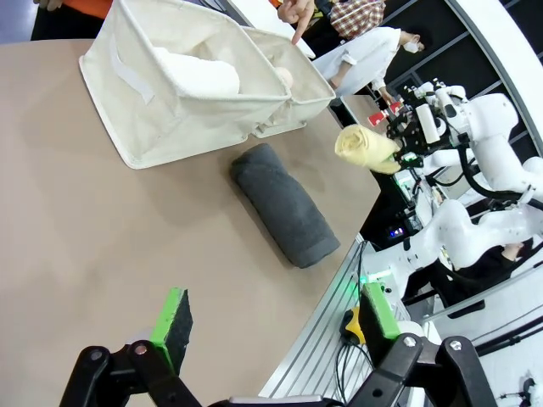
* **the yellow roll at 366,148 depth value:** 23.4 inches
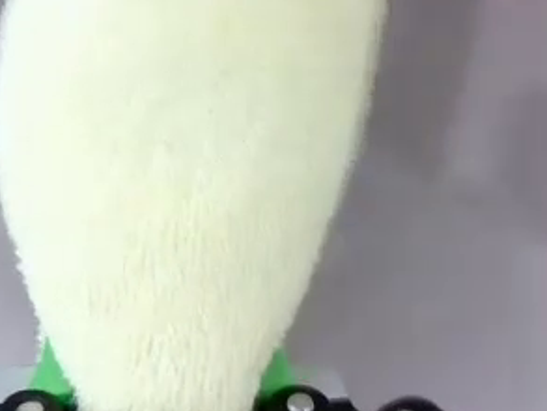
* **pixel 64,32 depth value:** 3.9 inches
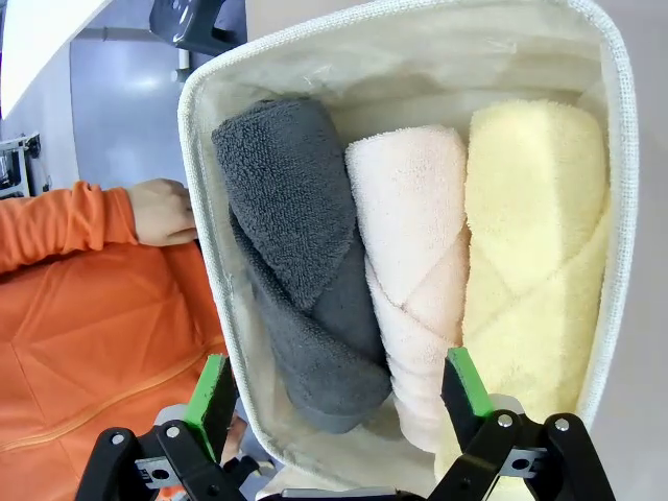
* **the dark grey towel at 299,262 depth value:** 8.3 inches
